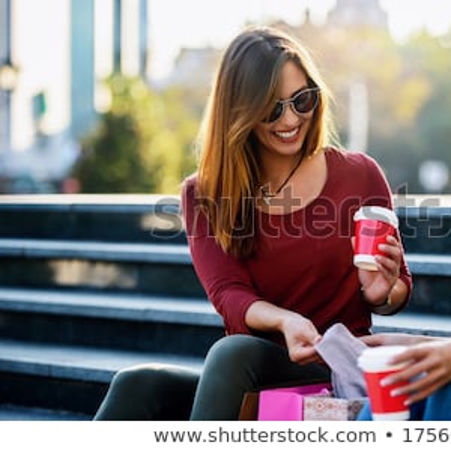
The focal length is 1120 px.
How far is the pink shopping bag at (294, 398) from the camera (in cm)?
290.2
